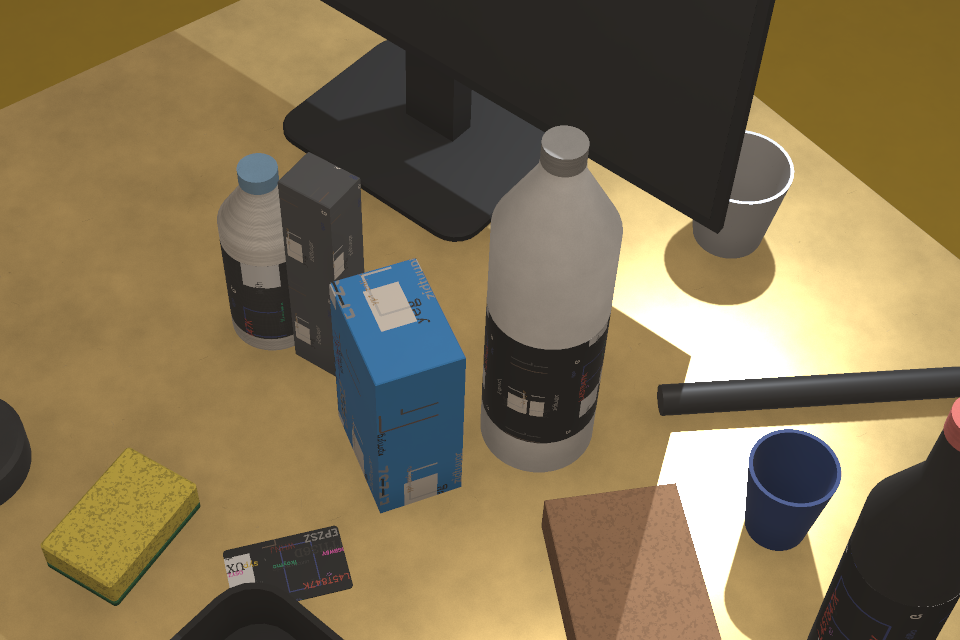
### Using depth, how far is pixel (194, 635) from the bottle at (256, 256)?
285 millimeters

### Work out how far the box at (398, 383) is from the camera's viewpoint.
1038 millimeters

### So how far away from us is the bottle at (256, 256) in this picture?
1159 millimeters

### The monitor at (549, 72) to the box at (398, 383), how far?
321 millimeters

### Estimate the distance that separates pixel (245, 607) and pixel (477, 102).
551 millimeters

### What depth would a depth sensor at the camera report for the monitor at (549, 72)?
1224 millimeters

